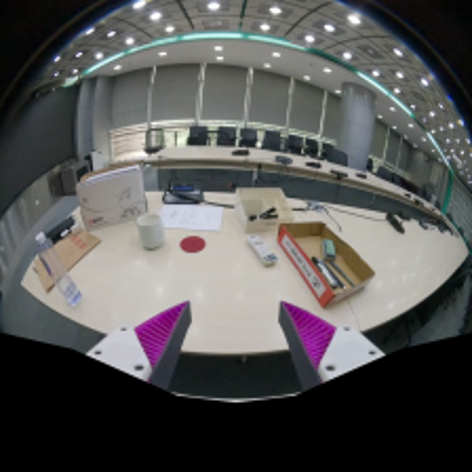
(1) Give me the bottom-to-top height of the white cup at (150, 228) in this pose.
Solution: 4.0 inches
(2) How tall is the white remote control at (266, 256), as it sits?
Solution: 1.1 inches
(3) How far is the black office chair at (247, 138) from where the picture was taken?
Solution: 186.6 inches
